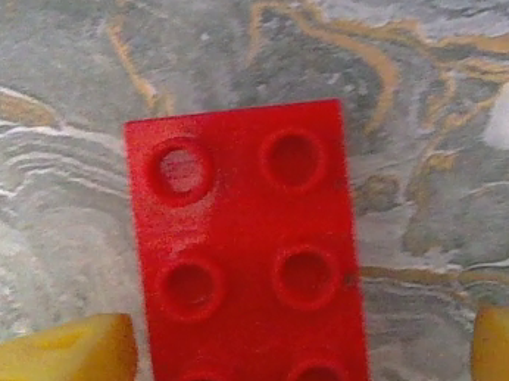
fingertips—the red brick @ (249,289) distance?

0.02 meters.

